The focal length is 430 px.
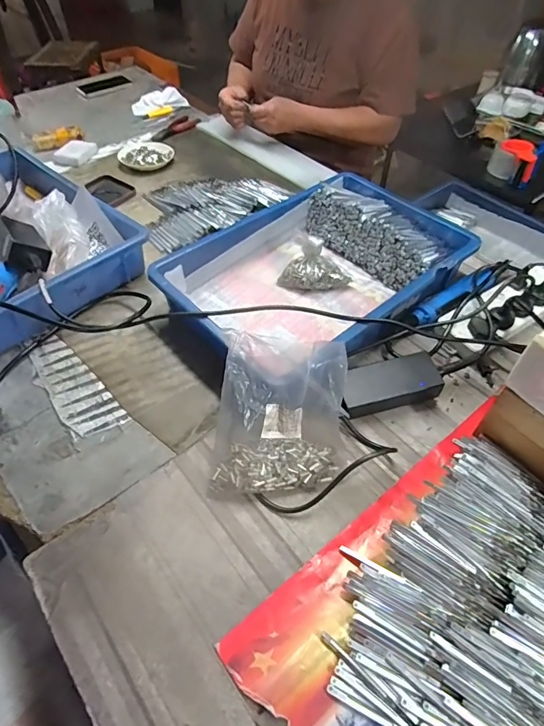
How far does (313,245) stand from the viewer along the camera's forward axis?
66.0 centimetres

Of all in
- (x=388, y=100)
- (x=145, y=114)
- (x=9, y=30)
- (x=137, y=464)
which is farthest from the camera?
(x=9, y=30)

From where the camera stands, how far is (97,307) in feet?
2.188

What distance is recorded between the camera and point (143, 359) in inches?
23.95

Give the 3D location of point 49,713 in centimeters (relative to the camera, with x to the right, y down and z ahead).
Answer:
(-25.0, 39.3, 48.8)

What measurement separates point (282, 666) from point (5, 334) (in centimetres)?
52.0

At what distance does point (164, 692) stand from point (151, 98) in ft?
4.057

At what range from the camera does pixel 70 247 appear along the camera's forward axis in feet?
2.137

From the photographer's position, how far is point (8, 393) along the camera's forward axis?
56.7cm

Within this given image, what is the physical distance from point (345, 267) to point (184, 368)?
32.3 centimetres

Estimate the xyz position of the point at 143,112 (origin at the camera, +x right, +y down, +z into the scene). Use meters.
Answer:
(-0.326, -0.635, 1.100)

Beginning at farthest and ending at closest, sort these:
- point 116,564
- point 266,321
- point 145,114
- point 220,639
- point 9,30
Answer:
point 9,30
point 145,114
point 266,321
point 116,564
point 220,639

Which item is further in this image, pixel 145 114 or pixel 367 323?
pixel 145 114

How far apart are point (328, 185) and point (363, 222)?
0.104 meters

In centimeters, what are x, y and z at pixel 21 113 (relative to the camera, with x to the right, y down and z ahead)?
(-59.5, -59.1, 103.0)

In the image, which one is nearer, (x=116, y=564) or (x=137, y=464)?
(x=116, y=564)

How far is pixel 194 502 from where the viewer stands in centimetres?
48.2

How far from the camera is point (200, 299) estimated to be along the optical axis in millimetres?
674

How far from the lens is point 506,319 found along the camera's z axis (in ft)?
1.984

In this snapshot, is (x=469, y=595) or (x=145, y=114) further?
(x=145, y=114)

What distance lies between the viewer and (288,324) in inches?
25.25

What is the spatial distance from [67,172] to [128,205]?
191 mm

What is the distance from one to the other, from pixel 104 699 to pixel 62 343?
43.4 centimetres
